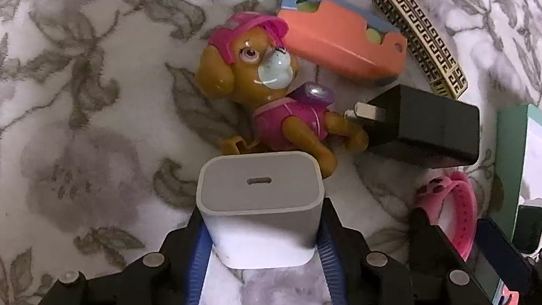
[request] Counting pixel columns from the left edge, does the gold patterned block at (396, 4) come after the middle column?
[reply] yes
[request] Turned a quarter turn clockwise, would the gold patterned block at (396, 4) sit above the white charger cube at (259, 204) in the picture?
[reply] no
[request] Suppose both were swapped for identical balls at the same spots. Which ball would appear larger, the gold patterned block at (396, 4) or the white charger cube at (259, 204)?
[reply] the white charger cube
